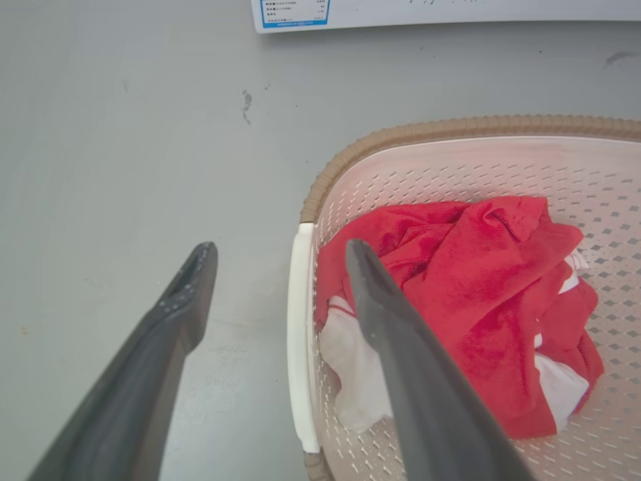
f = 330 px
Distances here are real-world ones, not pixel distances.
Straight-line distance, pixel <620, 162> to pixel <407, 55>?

26.0 centimetres

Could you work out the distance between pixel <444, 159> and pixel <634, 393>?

26.3 centimetres

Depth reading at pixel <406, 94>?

39.5 centimetres

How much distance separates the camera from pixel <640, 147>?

22.2 centimetres

